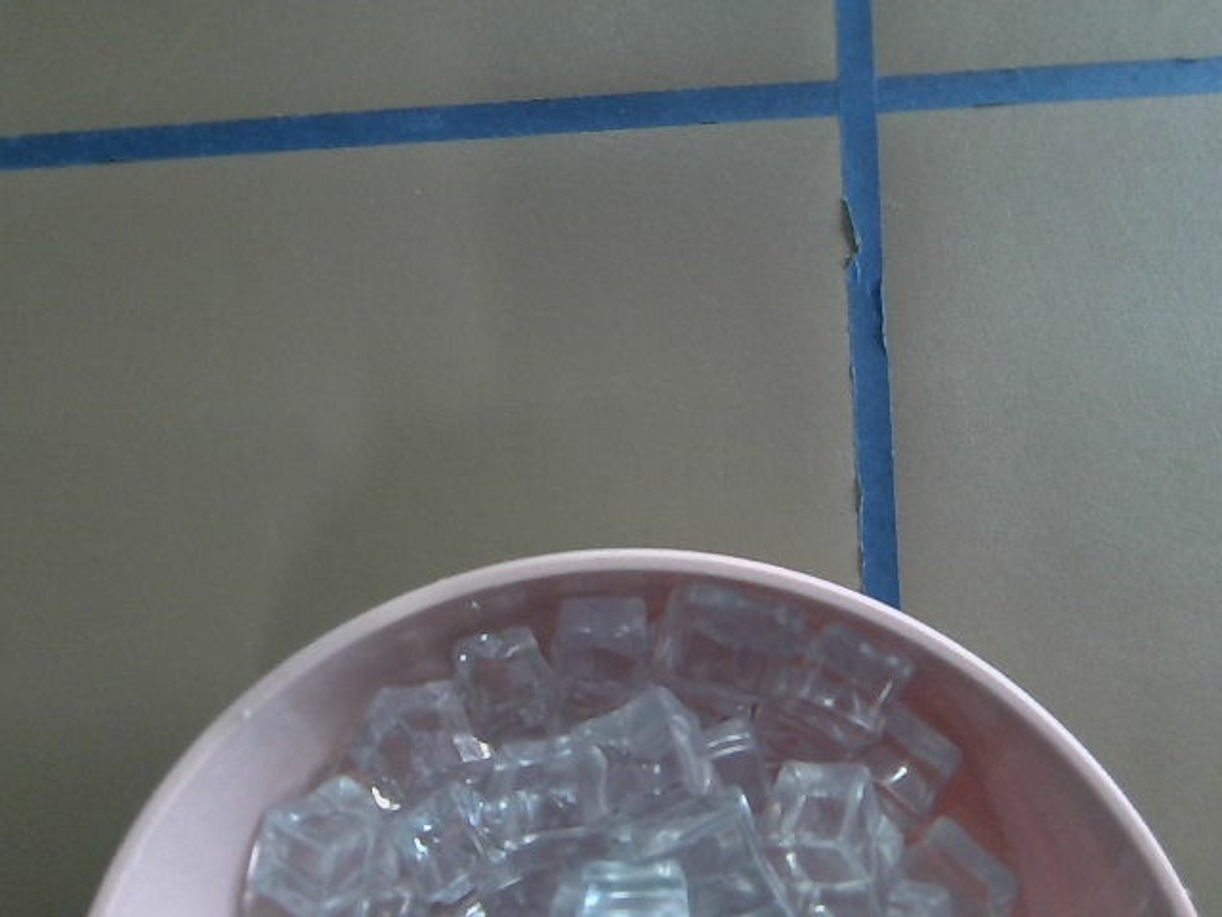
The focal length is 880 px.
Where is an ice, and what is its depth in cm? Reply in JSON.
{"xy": [506, 682], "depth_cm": 20.2}
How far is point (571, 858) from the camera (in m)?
0.191
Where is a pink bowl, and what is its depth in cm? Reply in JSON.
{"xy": [1033, 797], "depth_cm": 17.5}
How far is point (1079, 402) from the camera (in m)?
0.244
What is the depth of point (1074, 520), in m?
0.244
